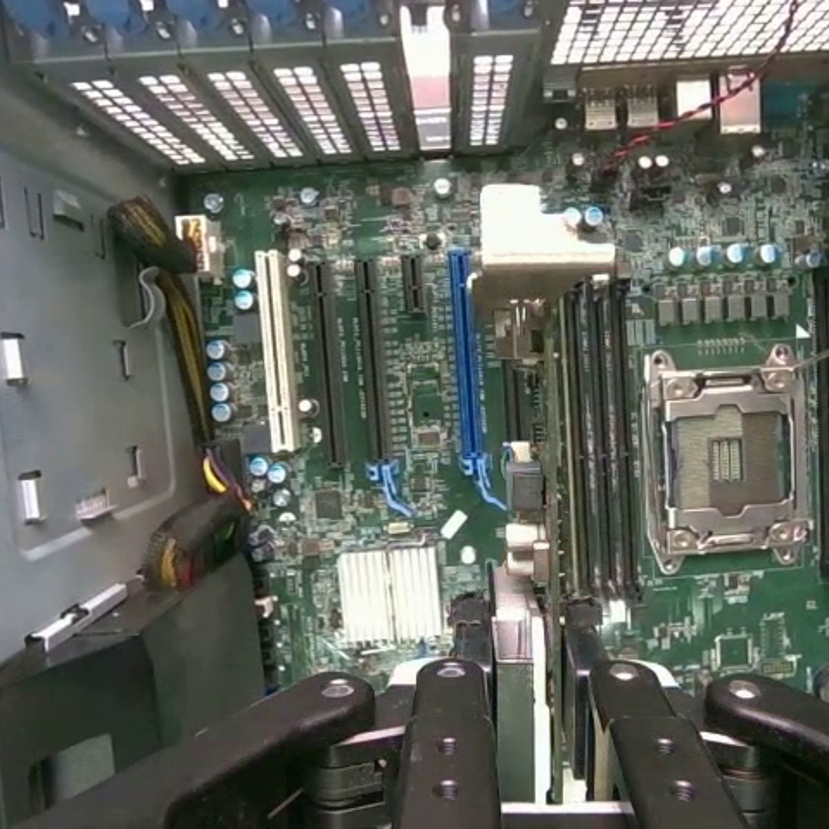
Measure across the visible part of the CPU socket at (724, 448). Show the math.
Physical size ≈ 8.3 cm
Endpoints: (720, 370), (730, 551)
Size in pixels = sqrt((730 - 720)^2 + (551 - 370)^2) = 181 px
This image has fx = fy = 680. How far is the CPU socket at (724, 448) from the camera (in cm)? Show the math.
Distance = focal length * physical size / size in pixels = 680 * 8.3 / 181 = 31.2 cm
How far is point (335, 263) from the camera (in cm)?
29.9
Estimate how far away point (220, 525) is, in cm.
25.0
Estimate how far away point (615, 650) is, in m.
0.32
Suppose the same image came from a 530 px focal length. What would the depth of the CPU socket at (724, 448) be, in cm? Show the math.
Distance = focal length * physical size / size in pixels = 530 * 8.3 / 181 = 24.3 cm
